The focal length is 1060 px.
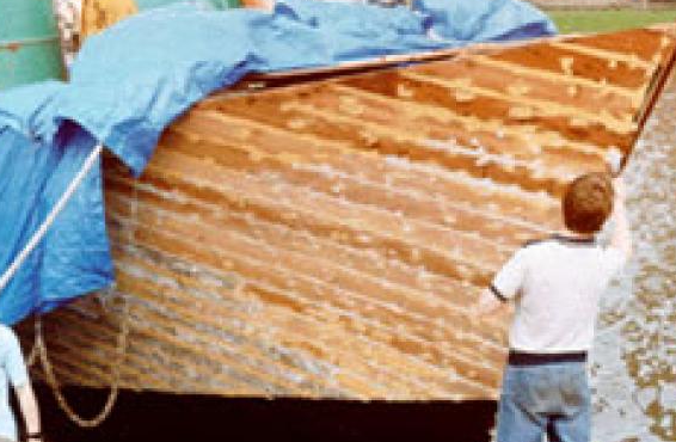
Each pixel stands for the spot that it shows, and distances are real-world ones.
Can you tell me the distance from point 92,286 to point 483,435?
247 cm

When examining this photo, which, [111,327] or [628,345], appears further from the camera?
[628,345]

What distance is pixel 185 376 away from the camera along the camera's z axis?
6737 millimetres

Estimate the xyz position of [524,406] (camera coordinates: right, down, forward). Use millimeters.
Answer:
(852, 847, 4841)

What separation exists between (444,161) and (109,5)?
10.4 feet

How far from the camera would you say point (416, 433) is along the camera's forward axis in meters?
6.39

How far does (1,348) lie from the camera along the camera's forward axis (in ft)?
16.9

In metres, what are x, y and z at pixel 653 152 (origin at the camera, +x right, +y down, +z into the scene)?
(4.95, -1.08, 16.76)

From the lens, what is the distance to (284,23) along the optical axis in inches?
250

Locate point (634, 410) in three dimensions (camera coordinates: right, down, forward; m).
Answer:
(2.25, 1.44, 8.09)

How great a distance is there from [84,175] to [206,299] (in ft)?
4.07

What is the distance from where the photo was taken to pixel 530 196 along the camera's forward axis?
560cm

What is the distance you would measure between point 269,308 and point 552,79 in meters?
2.15

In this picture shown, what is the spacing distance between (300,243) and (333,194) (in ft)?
1.19

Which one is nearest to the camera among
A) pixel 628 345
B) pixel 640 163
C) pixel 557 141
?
pixel 557 141

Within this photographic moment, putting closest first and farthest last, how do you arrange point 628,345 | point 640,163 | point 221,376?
1. point 221,376
2. point 628,345
3. point 640,163

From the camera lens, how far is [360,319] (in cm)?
614

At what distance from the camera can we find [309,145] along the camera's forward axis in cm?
592

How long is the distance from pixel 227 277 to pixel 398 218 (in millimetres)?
1167

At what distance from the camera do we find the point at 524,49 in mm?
5406

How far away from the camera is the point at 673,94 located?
71.9 feet

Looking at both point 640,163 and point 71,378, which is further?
point 640,163
